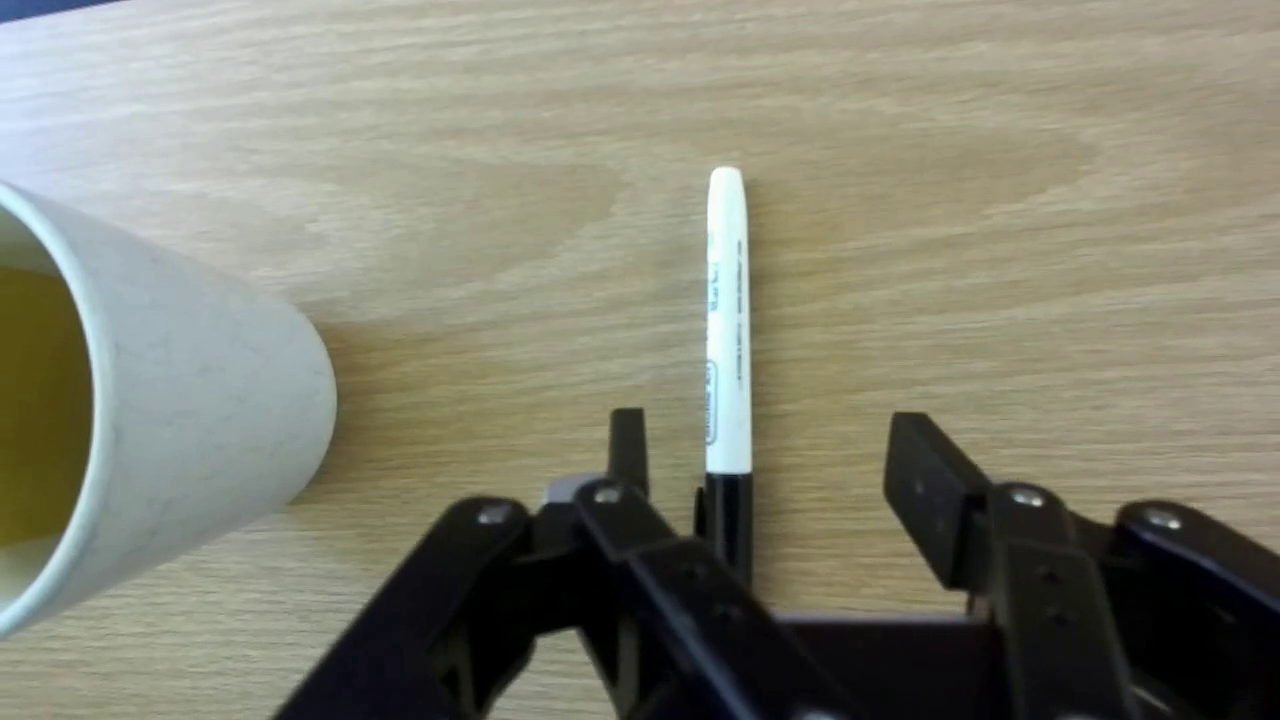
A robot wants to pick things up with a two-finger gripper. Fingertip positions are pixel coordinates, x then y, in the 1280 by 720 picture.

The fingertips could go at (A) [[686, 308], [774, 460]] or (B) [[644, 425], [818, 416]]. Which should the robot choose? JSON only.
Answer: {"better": "B", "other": "slips"}

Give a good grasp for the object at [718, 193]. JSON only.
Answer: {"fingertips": [[671, 361], [789, 359]]}

